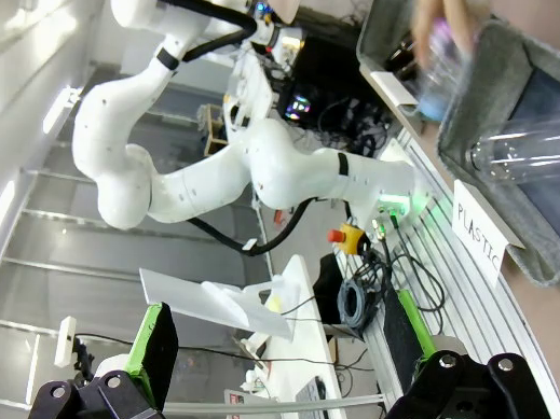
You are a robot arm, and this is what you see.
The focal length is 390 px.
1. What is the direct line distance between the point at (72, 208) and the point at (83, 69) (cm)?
225.9
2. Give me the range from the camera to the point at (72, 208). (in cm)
373.2
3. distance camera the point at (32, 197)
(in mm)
3538
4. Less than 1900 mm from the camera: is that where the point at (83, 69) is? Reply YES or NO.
NO
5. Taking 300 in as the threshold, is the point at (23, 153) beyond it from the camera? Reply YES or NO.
NO
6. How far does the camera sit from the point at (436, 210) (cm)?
83.4
